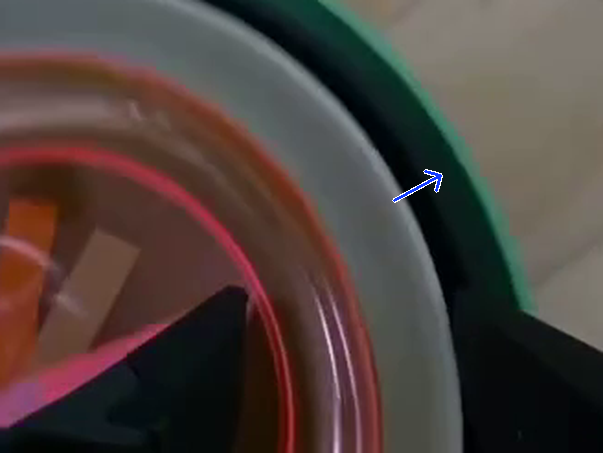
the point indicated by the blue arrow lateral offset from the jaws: right by 0.7 inches
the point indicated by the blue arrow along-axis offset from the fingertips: 1.0 inches
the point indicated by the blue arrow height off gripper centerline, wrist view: up by 0.8 inches
